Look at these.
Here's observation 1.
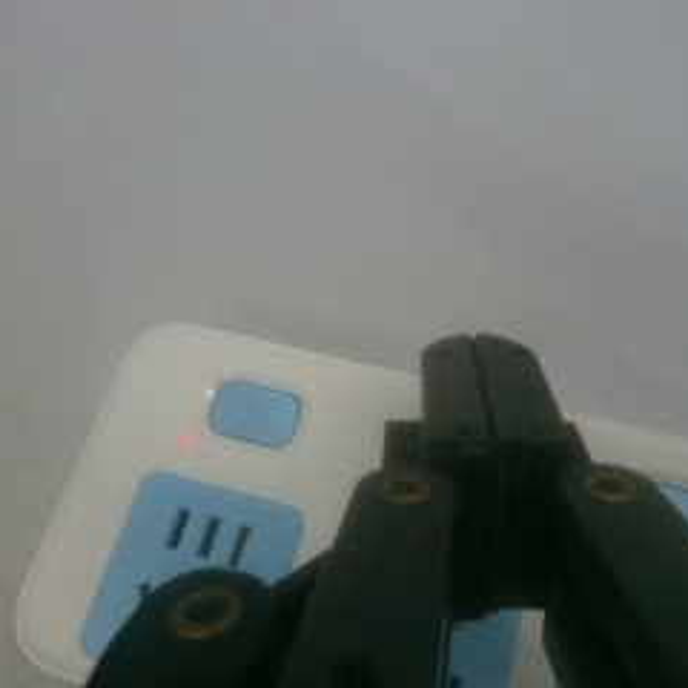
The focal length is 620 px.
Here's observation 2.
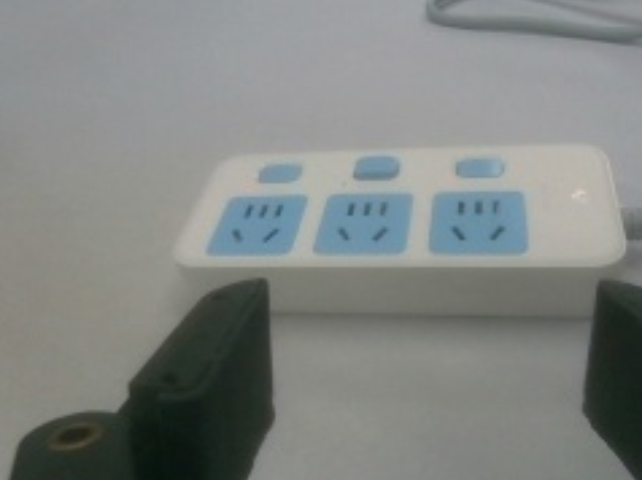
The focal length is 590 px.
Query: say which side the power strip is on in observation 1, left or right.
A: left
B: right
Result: A
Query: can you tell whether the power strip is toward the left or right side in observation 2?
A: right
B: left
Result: A
